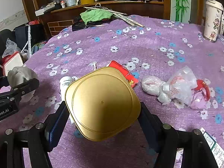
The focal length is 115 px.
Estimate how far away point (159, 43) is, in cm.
32.1
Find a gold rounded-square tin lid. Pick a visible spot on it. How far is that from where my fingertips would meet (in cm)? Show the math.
Where the fingertips would meet: at (103, 104), depth ≈ 12.9 cm
Gold rounded-square tin lid: at (102, 104), depth ≈ 9.8 cm
Forward = object depth - fingertip depth = 9.8 - 12.9 = -3.1 cm
Right of the fingertips ≈ -0.1 cm
Down from the fingertips ≈ -0.9 cm
Straight-line distance = √(forward² + right² + down²) = √((-3.1)² + (-0.1)² + (-0.9)²) = 3.2 cm
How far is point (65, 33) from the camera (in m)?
0.480
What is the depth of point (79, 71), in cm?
26.7
